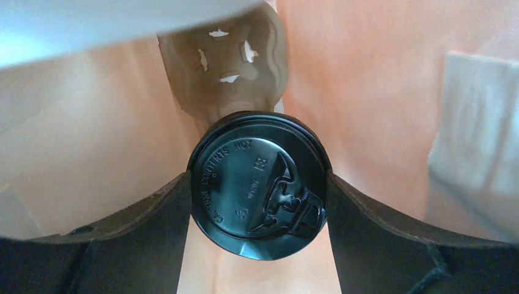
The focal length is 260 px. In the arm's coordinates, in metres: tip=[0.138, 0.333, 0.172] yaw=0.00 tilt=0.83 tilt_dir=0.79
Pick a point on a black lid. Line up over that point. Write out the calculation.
Black lid: at (258, 166)
Spot straight below the gripper: (258, 177)
Offset right in the image ≈ -0.006 m
Offset up in the image ≈ 0.010 m
Image right, in the arm's axes = (cos(yaw), sin(yaw)) = (cos(0.00), sin(0.00)) = (1.000, 0.000)
Image up, in the arm's axes = (-sin(yaw), cos(yaw)) = (0.000, 1.000)
Move = offset right × image right + offset up × image up = -0.006 × (1.000, 0.000) + 0.010 × (0.000, 1.000) = (-0.006, 0.010) m
New position = tip + move = (0.138, 0.333) + (-0.006, 0.010) = (0.132, 0.343) m
Distance to move = √((-0.006)² + 0.010²) = 0.012 m
Lined up already (within 0.02 m)? 0.012 < 0.02, so yes
